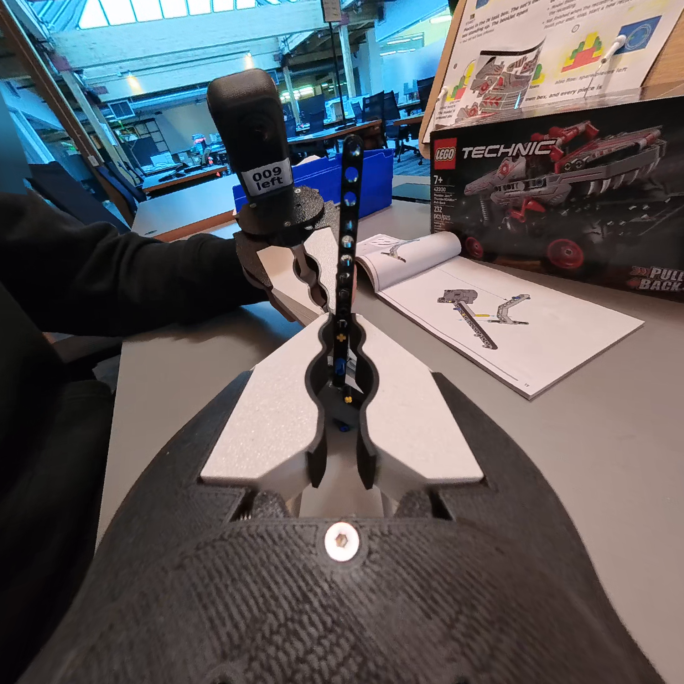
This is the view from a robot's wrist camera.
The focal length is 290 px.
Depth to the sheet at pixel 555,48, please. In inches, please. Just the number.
13.1
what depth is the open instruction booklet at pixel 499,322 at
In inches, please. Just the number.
10.3
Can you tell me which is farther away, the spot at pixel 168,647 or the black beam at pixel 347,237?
black beam at pixel 347,237
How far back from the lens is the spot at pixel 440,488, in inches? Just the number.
2.5
